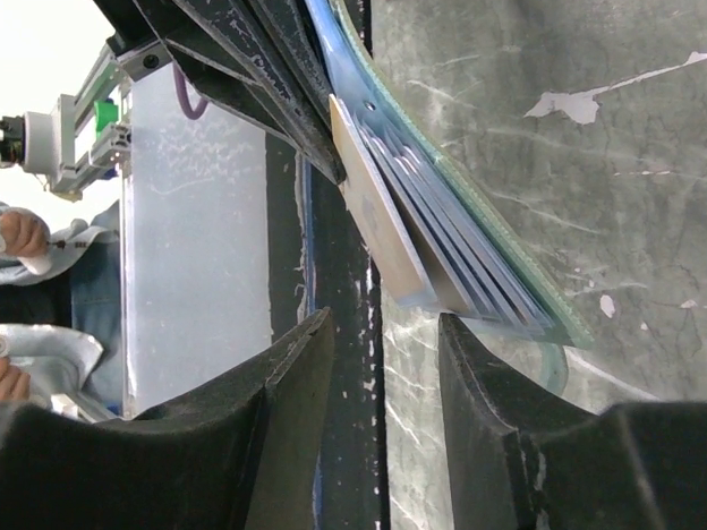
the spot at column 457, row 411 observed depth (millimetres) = 89
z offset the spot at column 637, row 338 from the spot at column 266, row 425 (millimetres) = 93
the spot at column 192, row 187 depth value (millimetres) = 518
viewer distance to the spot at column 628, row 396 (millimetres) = 175
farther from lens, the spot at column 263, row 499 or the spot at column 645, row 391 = spot at column 645, row 391
